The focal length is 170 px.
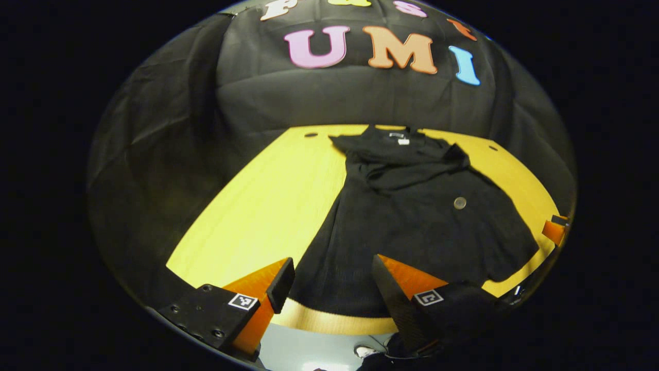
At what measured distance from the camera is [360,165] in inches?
13.04

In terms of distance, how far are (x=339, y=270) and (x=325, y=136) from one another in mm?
516

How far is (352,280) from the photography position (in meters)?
0.143

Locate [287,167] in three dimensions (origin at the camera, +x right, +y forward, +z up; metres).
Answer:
(-0.104, 0.387, 0.055)

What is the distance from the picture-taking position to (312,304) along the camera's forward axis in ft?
0.407

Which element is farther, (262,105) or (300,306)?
(262,105)

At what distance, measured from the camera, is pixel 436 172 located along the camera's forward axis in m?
0.277

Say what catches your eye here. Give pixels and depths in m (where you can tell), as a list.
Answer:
- small round button (460, 202)
- black garment (412, 216): 0.211 m
- yellow wooden table (267, 206): 0.271 m

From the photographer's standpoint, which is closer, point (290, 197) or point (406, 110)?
point (290, 197)

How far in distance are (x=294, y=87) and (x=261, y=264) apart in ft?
2.482

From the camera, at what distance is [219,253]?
0.186 meters

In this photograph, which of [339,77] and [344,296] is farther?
[339,77]

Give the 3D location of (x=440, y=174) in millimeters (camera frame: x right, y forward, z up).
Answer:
(228, 278, 29)

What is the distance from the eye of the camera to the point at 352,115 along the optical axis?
0.671 metres

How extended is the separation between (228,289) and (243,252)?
134mm

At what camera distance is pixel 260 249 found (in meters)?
0.195

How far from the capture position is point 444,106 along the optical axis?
0.546 m

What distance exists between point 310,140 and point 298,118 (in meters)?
0.261
